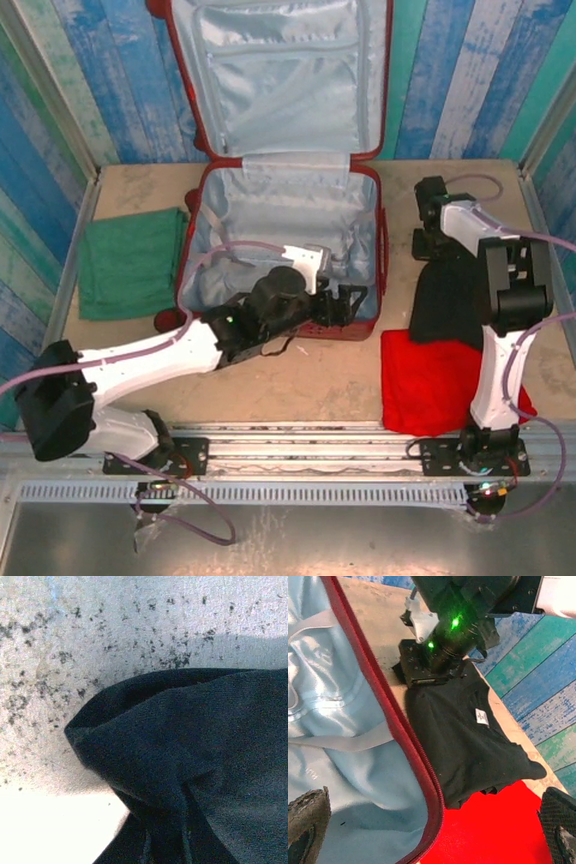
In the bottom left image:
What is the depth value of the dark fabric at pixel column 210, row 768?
10.1 cm
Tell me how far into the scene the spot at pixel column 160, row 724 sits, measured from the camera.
8.7 cm
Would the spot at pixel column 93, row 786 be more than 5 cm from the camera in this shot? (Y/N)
Y
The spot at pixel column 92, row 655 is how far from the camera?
9.0 cm
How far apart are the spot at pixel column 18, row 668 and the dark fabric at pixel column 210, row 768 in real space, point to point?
8.6 cm
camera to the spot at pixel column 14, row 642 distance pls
8.7 cm
